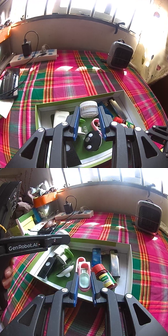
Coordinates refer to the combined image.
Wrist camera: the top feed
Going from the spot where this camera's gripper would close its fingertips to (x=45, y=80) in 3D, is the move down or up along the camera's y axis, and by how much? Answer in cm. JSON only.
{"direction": "up", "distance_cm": 5.3}

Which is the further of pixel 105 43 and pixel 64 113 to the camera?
pixel 105 43

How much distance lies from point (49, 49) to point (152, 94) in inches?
24.54

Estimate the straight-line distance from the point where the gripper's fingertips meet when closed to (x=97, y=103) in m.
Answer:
0.075

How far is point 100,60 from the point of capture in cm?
41.0

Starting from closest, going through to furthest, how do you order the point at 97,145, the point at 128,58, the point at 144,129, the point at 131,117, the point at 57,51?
the point at 97,145 → the point at 144,129 → the point at 131,117 → the point at 128,58 → the point at 57,51

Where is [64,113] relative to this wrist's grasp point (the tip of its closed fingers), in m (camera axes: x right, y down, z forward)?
(-0.050, 0.021, 0.032)

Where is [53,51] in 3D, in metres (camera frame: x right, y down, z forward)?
(-0.154, -0.163, 0.352)

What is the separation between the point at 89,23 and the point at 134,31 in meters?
0.379

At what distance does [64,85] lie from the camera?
24.5 cm

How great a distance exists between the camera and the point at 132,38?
458 mm

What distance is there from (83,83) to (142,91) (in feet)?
0.910

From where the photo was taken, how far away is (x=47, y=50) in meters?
0.352

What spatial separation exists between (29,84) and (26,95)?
0.042 metres

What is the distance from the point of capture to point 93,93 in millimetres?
242

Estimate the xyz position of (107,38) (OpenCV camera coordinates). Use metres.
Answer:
(0.149, -0.306, 0.452)

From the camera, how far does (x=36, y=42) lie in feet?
1.251

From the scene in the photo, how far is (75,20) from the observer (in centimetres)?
34.9

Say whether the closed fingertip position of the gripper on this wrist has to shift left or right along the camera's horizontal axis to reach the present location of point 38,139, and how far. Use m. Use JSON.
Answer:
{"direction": "left", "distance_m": 0.049}

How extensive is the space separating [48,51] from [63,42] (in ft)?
0.450

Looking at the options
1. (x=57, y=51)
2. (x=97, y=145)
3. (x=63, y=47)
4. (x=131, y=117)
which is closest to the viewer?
(x=97, y=145)

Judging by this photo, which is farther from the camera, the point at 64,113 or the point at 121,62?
the point at 121,62

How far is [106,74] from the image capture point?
0.326 m

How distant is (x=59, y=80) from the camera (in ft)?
0.839

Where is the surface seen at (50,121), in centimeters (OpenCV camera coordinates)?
(-8.0, 8.5, 15.9)

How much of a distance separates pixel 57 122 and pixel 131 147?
0.140 metres

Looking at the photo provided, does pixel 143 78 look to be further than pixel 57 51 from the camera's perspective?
Yes
